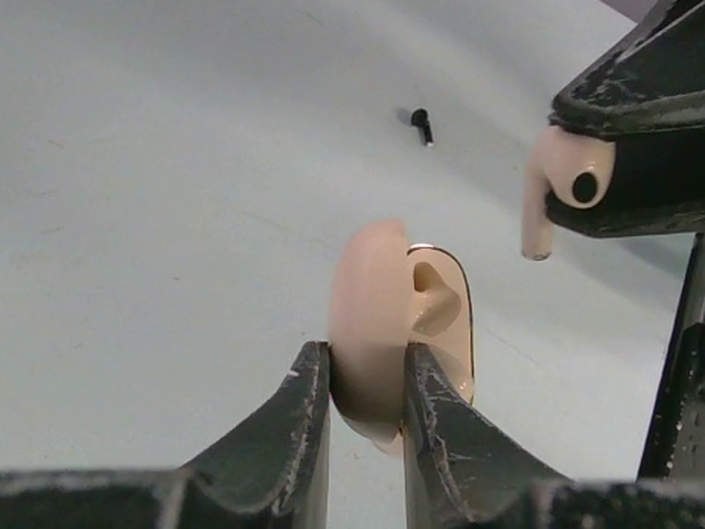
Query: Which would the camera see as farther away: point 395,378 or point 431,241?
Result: Point 431,241.
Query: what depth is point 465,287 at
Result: Roughly 17.4 centimetres.
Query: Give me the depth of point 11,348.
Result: Roughly 38.8 centimetres.
